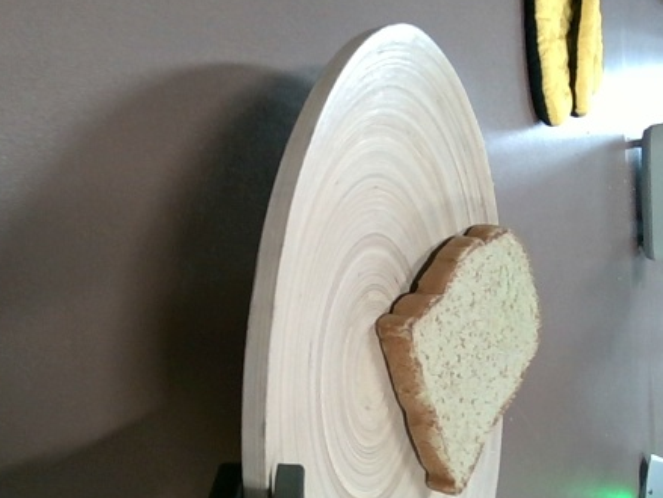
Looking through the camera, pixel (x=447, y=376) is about 29.2 centimetres away.
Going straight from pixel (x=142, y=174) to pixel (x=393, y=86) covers 11.0 centimetres.
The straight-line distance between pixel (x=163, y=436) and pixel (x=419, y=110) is 17.9 centimetres.
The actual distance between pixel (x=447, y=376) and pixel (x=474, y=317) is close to 3.9 centimetres.
